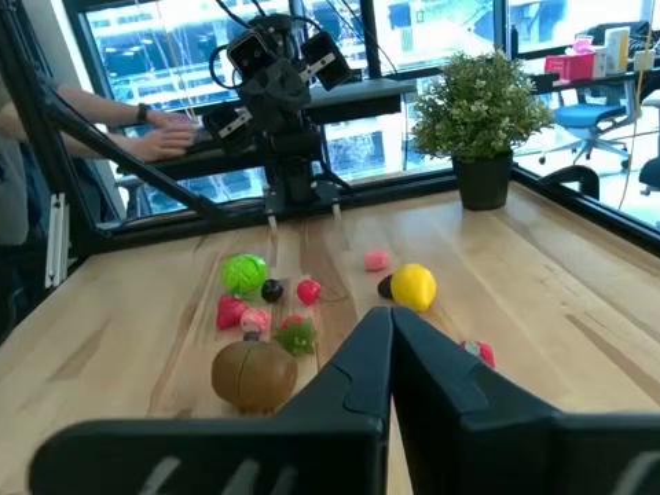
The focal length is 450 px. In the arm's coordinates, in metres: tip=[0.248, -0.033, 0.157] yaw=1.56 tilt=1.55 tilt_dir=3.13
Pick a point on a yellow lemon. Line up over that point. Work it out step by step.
Yellow lemon: pixel (414, 283)
Where the gripper would land: below the picture
Gap right in the picture ≈ 0.032 m
Gap up in the picture ≈ 0.284 m
Picture right, in the arm's axes = (cos(yaw), sin(yaw)) = (cos(1.56), sin(1.56)) = (0.011, 1.000)
Picture up, in the arm's axes = (-sin(yaw), cos(yaw)) = (-1.000, 0.011)
Move = gap right × picture right + gap up × picture up = 0.032 × (0.011, 1.000) + 0.284 × (-1.000, 0.011) = (-0.284, 0.035) m
Goal = tip + move = (0.248, -0.033) + (-0.284, 0.035) = (-0.036, 0.002) m
Distance to move = √((-0.284)² + 0.035²) = 0.286 m
Lined up already (within 0.02 m)? 0.286 ≥ 0.02, so no
